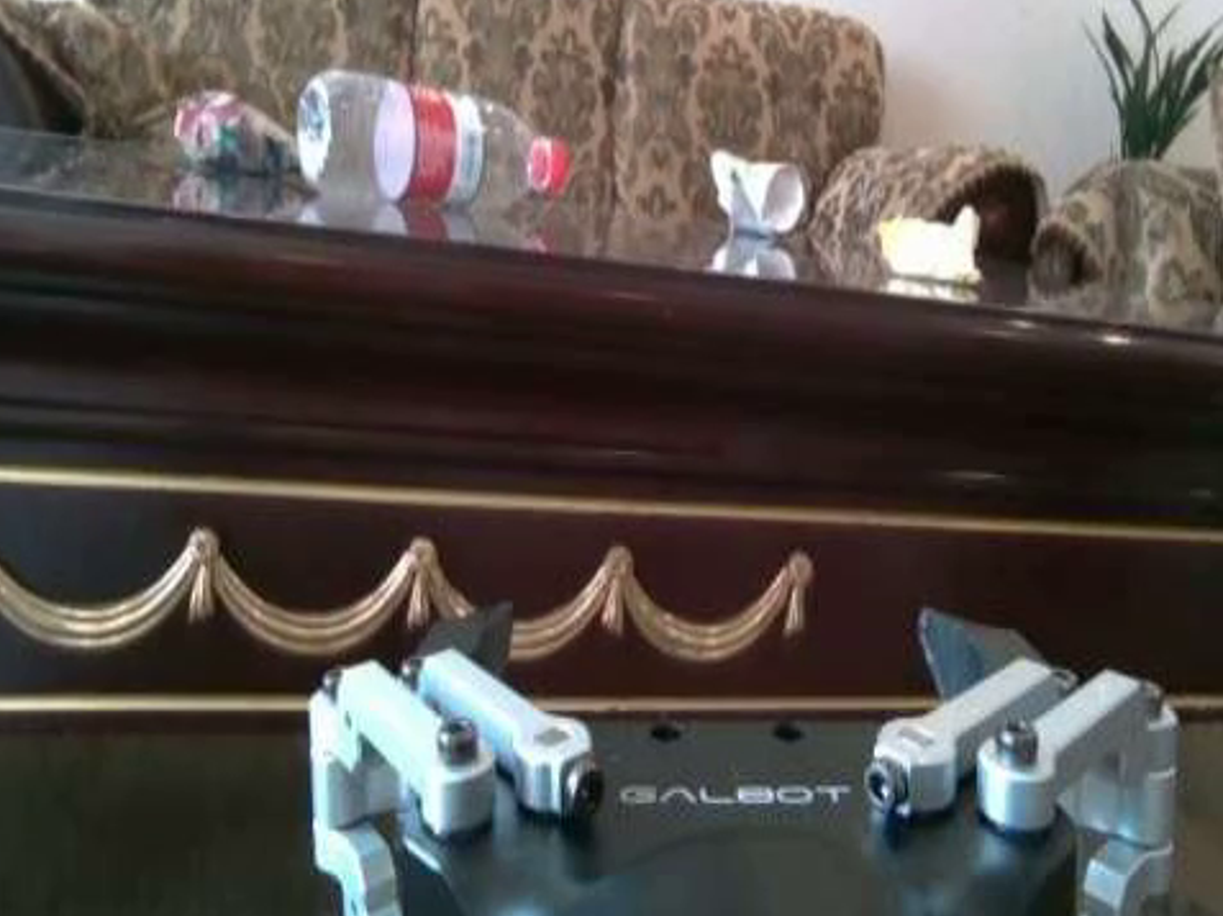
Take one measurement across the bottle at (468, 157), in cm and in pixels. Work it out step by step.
True size ≈ 21.7 cm
Edge pixels: (298, 129), (566, 174)
Apparent size = √((566 − 298)² + (174 − 129)²) = 272 px
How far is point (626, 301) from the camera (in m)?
0.441
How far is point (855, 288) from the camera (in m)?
0.477
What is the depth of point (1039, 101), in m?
2.837
